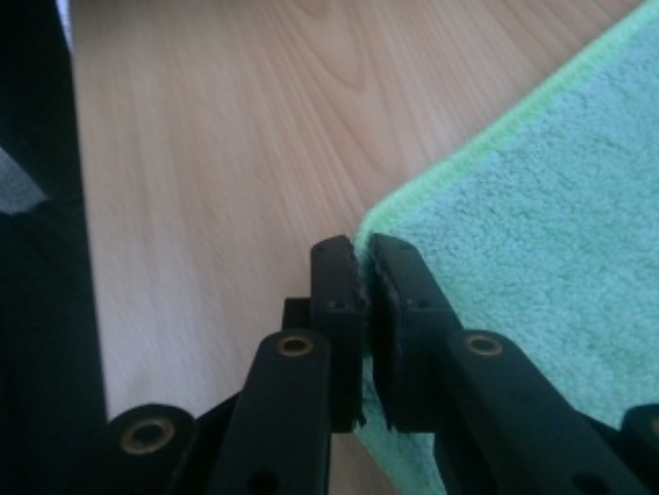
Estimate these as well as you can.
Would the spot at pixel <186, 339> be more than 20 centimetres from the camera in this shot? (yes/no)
no
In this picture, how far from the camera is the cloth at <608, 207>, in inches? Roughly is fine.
4 inches
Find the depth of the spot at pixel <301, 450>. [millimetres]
51 millimetres
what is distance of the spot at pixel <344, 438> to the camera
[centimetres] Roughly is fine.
9 centimetres
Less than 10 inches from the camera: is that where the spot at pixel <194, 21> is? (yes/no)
yes
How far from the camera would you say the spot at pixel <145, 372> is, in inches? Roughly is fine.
5 inches
